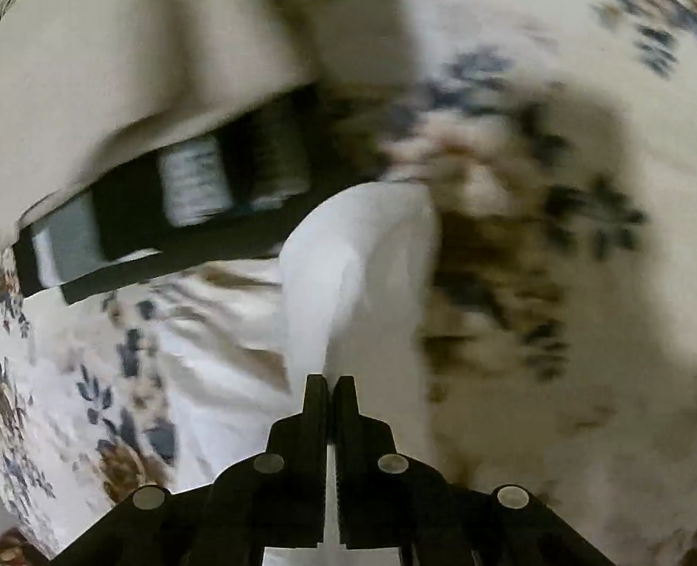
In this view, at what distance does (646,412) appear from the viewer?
201mm

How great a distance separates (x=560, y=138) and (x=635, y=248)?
89mm

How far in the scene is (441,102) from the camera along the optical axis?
243 millimetres

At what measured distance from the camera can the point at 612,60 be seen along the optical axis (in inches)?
7.72

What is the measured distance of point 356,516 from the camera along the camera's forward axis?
6.9 centimetres

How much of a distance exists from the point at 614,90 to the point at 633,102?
1.6 cm

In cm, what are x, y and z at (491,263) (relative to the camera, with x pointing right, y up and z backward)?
(9.3, 1.3, -23.9)

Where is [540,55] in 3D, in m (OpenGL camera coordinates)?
(0.139, 0.162, -0.215)

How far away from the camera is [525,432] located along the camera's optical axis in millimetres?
232

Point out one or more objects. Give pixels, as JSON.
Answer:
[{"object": "beige fabric", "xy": [93, 50]}, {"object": "pale label", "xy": [194, 180]}]

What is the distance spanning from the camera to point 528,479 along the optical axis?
229 millimetres

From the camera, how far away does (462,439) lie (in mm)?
245

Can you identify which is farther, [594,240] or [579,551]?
[594,240]

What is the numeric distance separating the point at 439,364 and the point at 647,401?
0.161 m

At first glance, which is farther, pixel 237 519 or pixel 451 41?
pixel 451 41

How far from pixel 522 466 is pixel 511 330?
100 millimetres

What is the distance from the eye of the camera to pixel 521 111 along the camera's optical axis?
22.5cm
